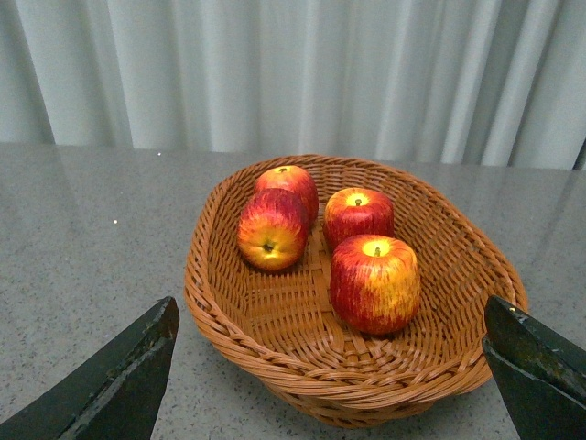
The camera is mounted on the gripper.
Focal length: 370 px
[request] Can you tell how far the point at [413, 269] is from the camera?
[reply] 24.9 cm.
[request] How much distance separates the camera from the point at [45, 206]?
[reply] 47.1 cm.
[request] Let me know the depth of the point at [551, 327].
[reply] 30.7 cm.
[request] how far away is the point at [518, 374] from the camera in this shot
[reply] 8.4 cm.
[request] What's the distance to the point at [200, 135] from the camera position?
[reply] 70.1 cm.
[request] I want to know how far the point at [421, 49] is from the camera.
[reply] 59.1 cm.
[request] I need the actual distance from the point at [518, 374] to the point at [551, 327], not the on-screen one.
[reply] 28.4 cm.
